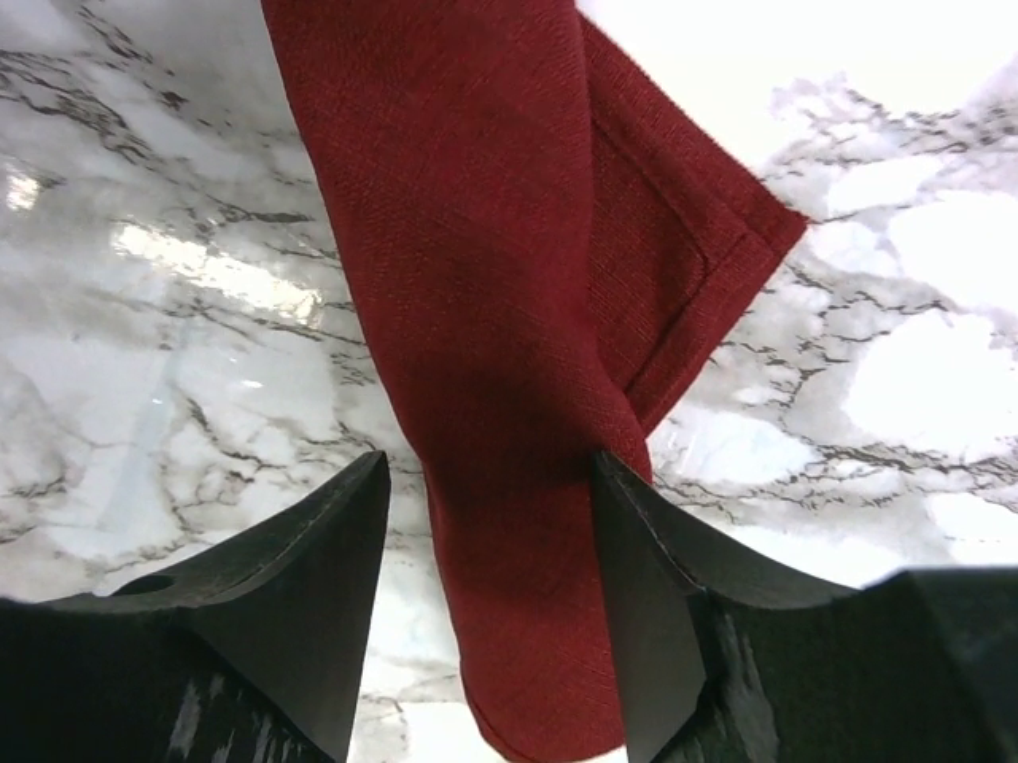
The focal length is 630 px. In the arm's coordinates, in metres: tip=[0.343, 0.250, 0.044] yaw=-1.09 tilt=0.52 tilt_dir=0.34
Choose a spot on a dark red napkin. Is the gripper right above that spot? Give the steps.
Dark red napkin: at (552, 245)
Where the gripper would land: (487, 461)
Error right in the image: about 0.016 m
Error up in the image: about 0.050 m
Image right, in the arm's axes = (cos(yaw), sin(yaw)) = (cos(-1.09), sin(-1.09)) = (0.462, -0.887)
Image up, in the arm's axes = (-sin(yaw), cos(yaw)) = (0.887, 0.462)
Move = error right * image right + error up * image up = 0.016 * (0.462, -0.887) + 0.050 * (0.887, 0.462) = (0.052, 0.009) m
Target = tip + move = (0.343, 0.250) + (0.052, 0.009) = (0.395, 0.259) m
Distance to move = sqrt(0.052^2 + 0.009^2) = 0.053 m
Lined up (within 0.02 m)? 0.053 >= 0.02, so no
